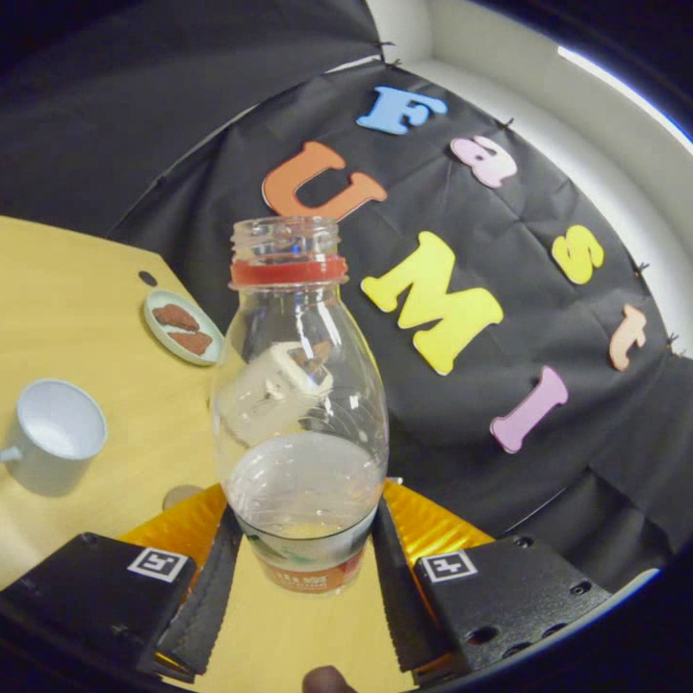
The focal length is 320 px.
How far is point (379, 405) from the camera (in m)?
0.098
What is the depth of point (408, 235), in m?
0.801
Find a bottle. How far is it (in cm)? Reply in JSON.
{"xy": [299, 407], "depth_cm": 8.5}
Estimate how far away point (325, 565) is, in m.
0.101
